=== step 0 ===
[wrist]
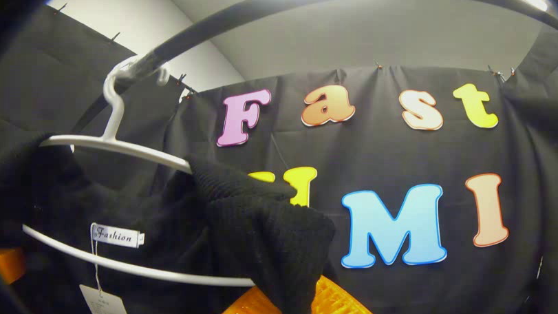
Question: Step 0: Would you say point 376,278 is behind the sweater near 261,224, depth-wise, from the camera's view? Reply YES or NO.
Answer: YES.

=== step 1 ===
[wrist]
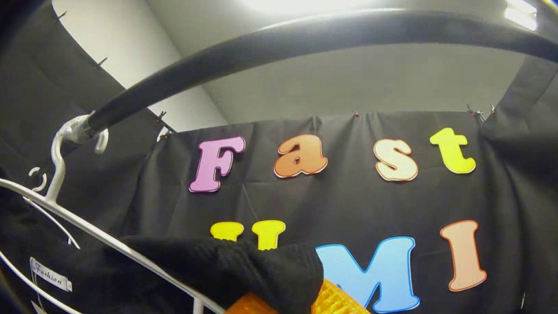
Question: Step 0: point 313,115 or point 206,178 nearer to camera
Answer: Point 206,178.

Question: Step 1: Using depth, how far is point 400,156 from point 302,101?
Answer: 1934mm.

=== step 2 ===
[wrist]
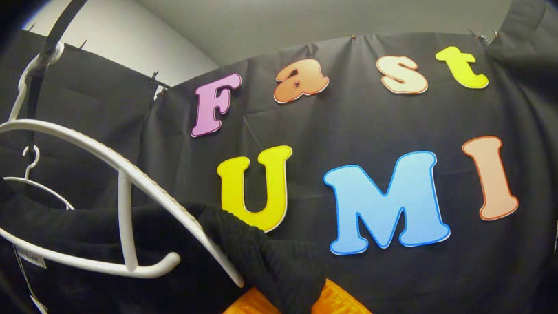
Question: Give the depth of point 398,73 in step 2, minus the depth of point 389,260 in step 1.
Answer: 126mm.

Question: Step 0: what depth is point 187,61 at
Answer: 2015mm.

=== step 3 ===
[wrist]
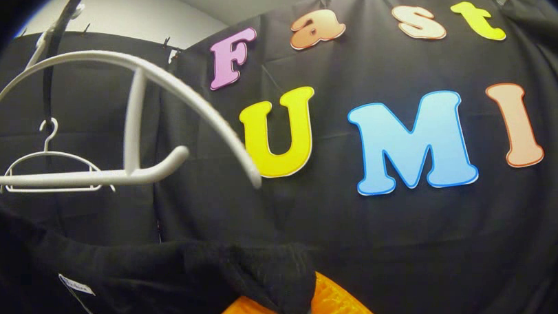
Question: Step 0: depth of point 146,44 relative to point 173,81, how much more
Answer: 279mm.

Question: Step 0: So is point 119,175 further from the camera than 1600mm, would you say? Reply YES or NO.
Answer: NO.

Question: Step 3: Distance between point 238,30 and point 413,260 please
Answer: 1275mm.

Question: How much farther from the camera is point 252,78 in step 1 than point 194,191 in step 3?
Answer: 1515mm.

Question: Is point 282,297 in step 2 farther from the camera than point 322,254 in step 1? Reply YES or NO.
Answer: NO.

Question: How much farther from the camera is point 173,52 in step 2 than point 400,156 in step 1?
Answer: 1224mm.

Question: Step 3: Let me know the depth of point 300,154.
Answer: 669mm.

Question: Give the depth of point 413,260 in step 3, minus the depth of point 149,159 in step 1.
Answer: -671mm.

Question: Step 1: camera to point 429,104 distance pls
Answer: 2148mm.

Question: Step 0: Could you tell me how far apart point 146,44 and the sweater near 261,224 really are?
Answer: 2326mm.

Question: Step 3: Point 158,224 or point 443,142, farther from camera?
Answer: Point 158,224.

